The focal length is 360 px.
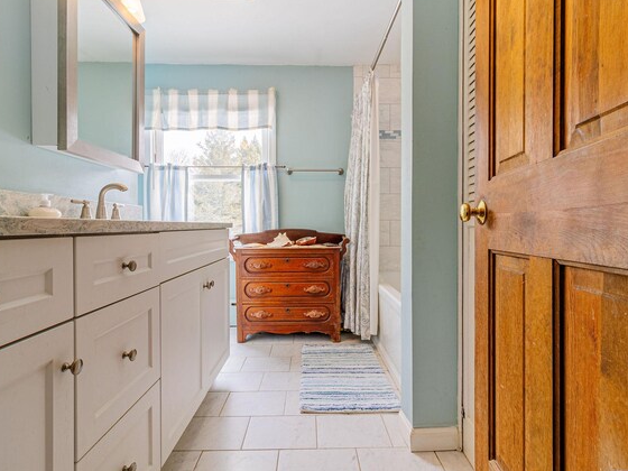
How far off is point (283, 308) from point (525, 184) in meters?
2.30

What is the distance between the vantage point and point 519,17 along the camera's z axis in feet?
2.45

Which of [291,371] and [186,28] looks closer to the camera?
[291,371]

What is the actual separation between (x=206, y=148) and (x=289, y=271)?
1.40m

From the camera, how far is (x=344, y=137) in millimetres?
3289

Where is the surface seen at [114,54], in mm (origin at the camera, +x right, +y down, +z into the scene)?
(-1010, -918, 1788)

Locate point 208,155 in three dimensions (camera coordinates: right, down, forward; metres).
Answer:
(-0.97, -0.73, 3.24)

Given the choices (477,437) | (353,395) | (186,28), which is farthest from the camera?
(186,28)

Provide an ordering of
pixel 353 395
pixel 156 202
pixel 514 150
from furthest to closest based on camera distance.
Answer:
pixel 156 202, pixel 353 395, pixel 514 150

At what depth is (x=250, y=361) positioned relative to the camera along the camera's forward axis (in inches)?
95.3

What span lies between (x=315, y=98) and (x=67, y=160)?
2276mm

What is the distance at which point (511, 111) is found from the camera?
2.56 feet

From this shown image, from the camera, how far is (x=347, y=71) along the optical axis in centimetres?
328

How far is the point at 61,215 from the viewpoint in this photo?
1378 mm

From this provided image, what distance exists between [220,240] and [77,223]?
1.26m

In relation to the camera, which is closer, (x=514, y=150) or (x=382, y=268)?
(x=514, y=150)

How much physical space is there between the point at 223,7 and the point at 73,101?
1.45 meters

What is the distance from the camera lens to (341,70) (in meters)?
3.28

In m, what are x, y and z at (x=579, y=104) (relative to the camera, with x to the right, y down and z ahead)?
(0.42, -0.20, 0.57)

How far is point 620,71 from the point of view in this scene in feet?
1.58

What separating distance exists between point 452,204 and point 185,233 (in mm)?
1099

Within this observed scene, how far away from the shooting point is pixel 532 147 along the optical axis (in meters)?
0.69

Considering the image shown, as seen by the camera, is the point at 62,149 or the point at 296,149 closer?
the point at 62,149
